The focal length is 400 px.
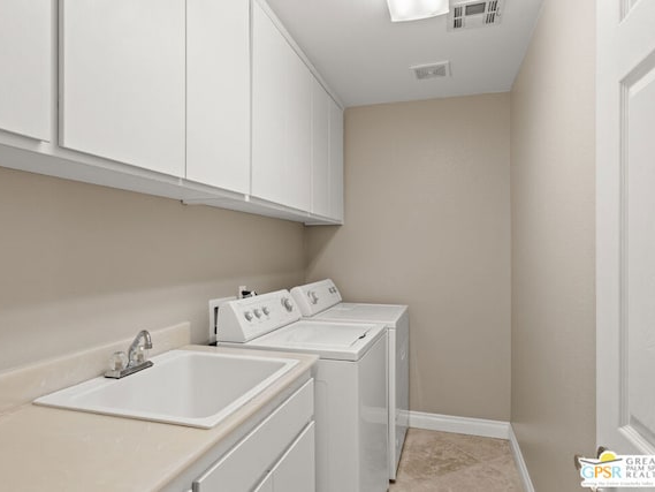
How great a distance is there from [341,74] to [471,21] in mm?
855

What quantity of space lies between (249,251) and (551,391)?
1637 mm

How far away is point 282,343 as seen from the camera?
5.77ft

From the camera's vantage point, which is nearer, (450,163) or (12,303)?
(12,303)

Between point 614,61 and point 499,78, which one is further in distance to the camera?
point 499,78

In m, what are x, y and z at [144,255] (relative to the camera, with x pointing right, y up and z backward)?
(-0.72, -0.04, -1.55)

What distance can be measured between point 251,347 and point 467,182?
6.68 feet

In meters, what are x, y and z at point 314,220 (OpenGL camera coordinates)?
(-0.10, 0.19, -2.93)

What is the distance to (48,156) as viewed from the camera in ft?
2.75

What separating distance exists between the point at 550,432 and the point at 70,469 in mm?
1724

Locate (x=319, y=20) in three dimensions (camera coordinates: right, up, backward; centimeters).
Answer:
(-4, 111, -196)

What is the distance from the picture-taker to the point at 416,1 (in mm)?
1780

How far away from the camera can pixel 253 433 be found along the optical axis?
1.06 metres

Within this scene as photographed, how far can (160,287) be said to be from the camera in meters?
1.63

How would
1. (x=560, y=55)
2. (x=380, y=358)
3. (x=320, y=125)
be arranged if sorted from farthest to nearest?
(x=320, y=125)
(x=380, y=358)
(x=560, y=55)

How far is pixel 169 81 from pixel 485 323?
8.46 feet

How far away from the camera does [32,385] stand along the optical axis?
1.09 metres

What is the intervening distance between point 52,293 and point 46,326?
98 millimetres

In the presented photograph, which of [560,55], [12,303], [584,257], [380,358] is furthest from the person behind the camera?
[380,358]

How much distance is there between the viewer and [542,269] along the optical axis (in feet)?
6.07

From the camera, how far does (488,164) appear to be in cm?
291

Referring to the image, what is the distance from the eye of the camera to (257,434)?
3.54ft
